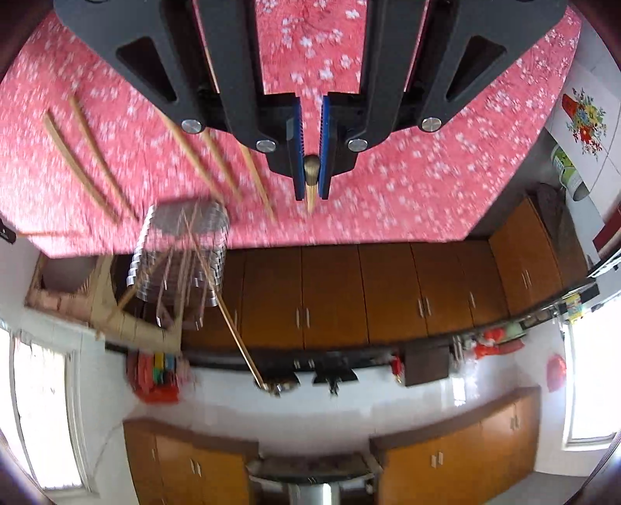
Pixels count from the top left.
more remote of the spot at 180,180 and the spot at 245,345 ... The spot at 245,345.
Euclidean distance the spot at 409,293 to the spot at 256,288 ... 0.94 m.
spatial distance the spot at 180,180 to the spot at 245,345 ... 1.19 m.
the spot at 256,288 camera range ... 1.43 m.
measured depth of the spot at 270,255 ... 1.54 m.
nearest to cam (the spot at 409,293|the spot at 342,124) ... The spot at 342,124.
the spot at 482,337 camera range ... 1.52 m.
